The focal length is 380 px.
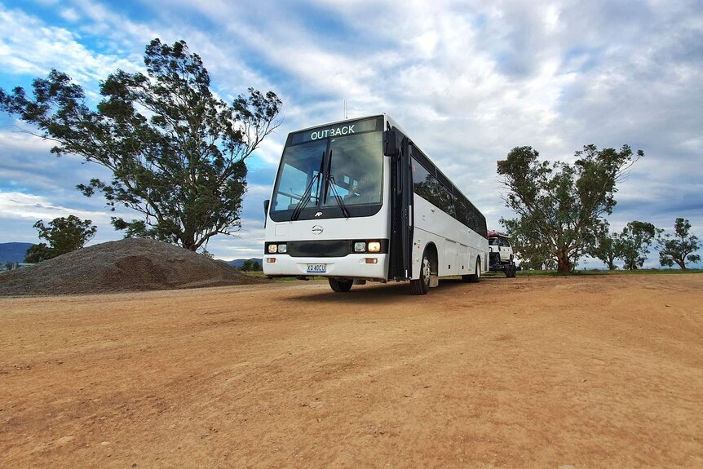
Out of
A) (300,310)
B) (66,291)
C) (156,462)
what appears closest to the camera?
(156,462)

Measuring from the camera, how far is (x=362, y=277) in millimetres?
7137

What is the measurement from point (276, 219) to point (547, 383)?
639 cm

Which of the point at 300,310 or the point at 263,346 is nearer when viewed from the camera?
the point at 263,346

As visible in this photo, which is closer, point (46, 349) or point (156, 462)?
point (156, 462)

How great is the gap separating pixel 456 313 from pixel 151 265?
13477 millimetres

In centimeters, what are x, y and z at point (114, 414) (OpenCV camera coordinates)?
(-138, 105, 219)

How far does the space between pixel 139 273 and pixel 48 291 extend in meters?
3.06

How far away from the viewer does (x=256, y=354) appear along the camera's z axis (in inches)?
136

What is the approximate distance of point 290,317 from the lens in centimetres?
572

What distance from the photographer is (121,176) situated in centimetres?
2473

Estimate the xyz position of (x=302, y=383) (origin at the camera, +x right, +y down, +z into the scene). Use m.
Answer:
(-0.34, 1.05, 2.64)

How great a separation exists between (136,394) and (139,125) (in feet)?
90.9

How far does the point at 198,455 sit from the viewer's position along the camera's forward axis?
1.74m

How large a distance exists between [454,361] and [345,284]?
720cm

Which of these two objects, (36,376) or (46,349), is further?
(46,349)

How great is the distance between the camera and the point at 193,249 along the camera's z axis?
1068 inches

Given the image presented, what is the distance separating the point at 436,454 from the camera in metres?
1.70

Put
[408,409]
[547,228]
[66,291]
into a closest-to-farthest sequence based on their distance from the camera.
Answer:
[408,409] < [66,291] < [547,228]

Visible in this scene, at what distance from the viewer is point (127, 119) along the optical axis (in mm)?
25609

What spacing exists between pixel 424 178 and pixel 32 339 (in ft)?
25.2

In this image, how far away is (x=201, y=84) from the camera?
89.9 ft

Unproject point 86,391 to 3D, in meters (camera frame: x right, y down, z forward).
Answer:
(-1.80, 1.06, 2.55)
